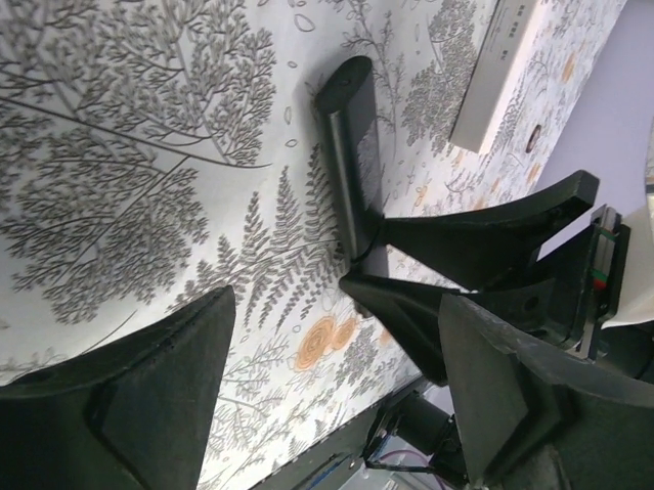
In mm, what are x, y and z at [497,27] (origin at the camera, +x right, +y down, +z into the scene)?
(113, -144, 285)

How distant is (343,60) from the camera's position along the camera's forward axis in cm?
18.0

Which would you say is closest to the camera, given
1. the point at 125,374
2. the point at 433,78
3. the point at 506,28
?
the point at 125,374

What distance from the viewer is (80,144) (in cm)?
11.0

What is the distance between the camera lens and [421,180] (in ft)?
1.01

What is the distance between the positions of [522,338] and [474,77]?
9.84 inches

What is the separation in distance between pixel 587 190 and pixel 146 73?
0.588 ft

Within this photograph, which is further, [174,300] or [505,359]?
[174,300]

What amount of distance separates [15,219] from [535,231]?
0.20 m

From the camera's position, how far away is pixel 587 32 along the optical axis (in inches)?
22.89

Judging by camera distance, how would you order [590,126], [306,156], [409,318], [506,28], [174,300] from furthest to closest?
[590,126] → [506,28] → [409,318] → [306,156] → [174,300]

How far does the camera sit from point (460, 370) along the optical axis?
0.12m

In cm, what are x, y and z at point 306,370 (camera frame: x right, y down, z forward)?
(-1.3, 8.3, 29.0)

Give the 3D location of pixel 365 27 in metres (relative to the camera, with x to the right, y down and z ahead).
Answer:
(0.016, -0.090, 0.181)

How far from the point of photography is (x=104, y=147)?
4.56 inches

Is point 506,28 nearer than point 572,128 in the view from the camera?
Yes

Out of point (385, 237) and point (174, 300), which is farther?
point (385, 237)

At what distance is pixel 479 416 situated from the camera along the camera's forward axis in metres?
0.11

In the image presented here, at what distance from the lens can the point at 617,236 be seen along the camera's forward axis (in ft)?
0.59

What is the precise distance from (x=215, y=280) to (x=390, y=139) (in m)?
0.13

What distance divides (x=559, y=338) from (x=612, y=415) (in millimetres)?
111

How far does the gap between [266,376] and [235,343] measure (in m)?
0.05

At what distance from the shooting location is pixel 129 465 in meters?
0.08
